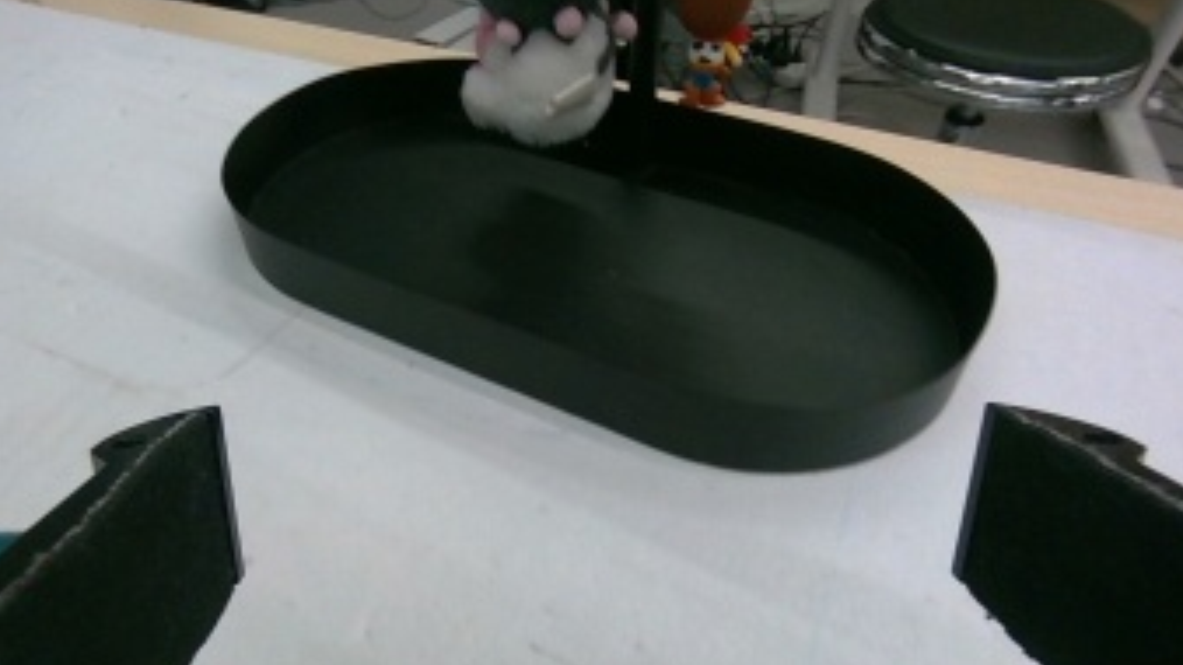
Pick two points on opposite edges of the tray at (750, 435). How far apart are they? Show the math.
Physical span ≈ 29.7 cm
Edge pixels: (225, 158), (966, 356)
Apparent span = √((966 − 225)² + (356 − 158)²) = 767 px
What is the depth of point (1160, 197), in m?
0.36
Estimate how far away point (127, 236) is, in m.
0.33
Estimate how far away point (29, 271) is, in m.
0.31
